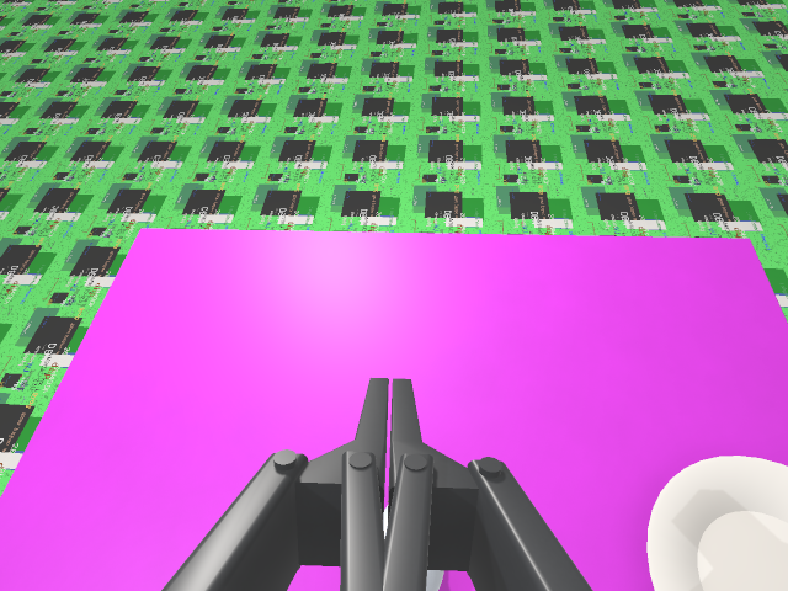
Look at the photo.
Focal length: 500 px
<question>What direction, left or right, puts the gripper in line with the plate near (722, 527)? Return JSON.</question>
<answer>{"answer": "right"}</answer>
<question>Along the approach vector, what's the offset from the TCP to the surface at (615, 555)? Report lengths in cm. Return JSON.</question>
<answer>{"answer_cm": 11.5}</answer>
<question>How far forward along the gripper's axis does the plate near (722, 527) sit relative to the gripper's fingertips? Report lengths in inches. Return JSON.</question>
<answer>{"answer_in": 4.9}</answer>
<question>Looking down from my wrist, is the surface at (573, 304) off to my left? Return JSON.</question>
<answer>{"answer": false}</answer>
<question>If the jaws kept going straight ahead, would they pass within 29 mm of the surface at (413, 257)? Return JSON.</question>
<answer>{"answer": false}</answer>
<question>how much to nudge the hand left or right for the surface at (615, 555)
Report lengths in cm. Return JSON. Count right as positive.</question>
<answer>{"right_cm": 13.9}</answer>
